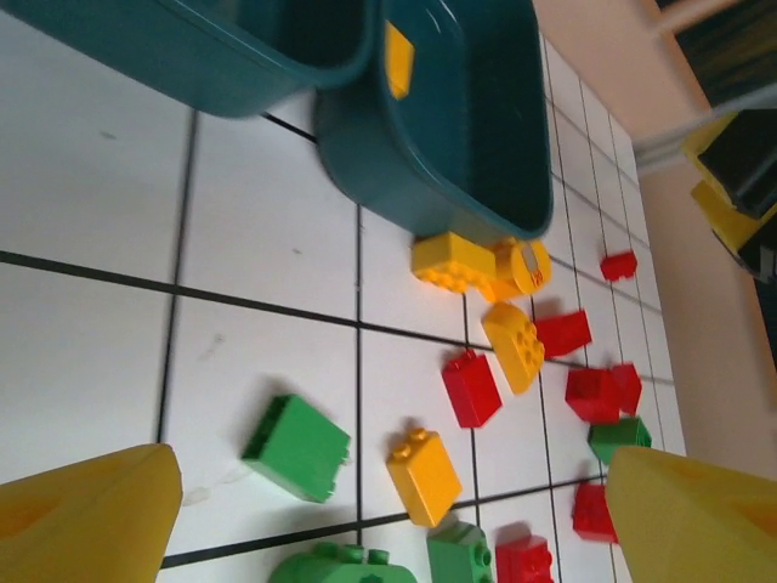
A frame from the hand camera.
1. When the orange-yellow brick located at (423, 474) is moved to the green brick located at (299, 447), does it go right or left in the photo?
left
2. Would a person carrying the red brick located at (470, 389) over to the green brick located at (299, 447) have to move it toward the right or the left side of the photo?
left
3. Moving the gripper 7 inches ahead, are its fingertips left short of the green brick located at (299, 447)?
no
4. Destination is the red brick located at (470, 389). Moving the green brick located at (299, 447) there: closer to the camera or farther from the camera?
farther
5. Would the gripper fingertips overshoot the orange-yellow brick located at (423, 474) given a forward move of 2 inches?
no
